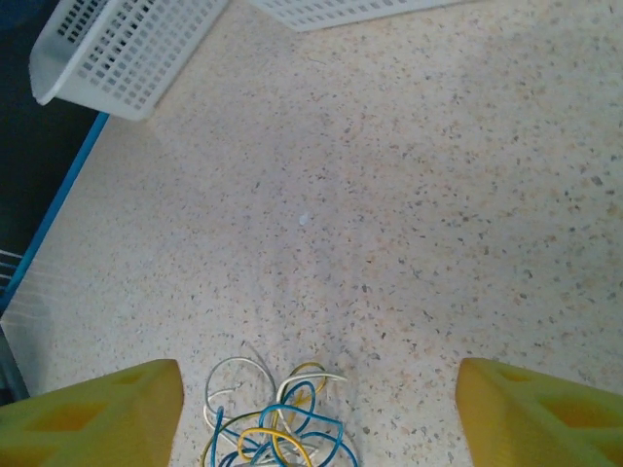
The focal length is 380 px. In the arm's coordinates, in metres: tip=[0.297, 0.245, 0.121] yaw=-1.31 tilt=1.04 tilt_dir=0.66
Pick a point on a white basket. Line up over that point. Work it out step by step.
White basket: at (107, 55)
Where the gripper would land: (451, 400)
Error right in the picture ≈ -0.275 m
Error up in the picture ≈ 0.337 m
Picture right, in the arm's axes = (cos(yaw), sin(yaw)) = (cos(-1.31), sin(-1.31)) = (0.258, -0.966)
Picture up, in the arm's axes = (-sin(yaw), cos(yaw)) = (0.966, 0.258)
Move = error right * picture right + error up * picture up = -0.275 * (0.258, -0.966) + 0.337 * (0.966, 0.258) = (0.255, 0.353) m
Goal = tip + move = (0.297, 0.245) + (0.255, 0.353) = (0.552, 0.598) m
Distance to move = sqrt(0.255^2 + 0.353^2) = 0.435 m
Lined up already (within 0.02 m)? 0.435 >= 0.02, so no
